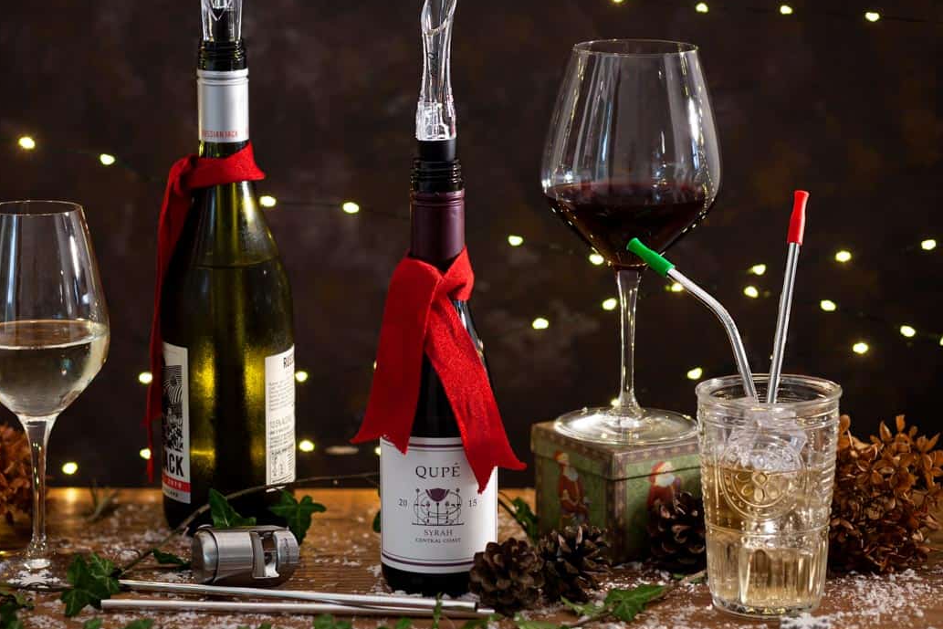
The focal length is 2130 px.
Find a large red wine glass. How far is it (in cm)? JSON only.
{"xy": [630, 187], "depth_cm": 131.4}
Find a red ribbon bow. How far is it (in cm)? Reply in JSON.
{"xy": [167, 239], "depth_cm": 142.1}
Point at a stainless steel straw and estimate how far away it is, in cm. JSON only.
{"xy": [288, 607], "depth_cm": 127.4}
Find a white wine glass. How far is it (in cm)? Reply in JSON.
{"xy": [34, 342], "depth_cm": 128.3}
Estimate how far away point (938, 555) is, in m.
1.372
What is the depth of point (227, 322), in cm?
141.9
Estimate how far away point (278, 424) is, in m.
1.390
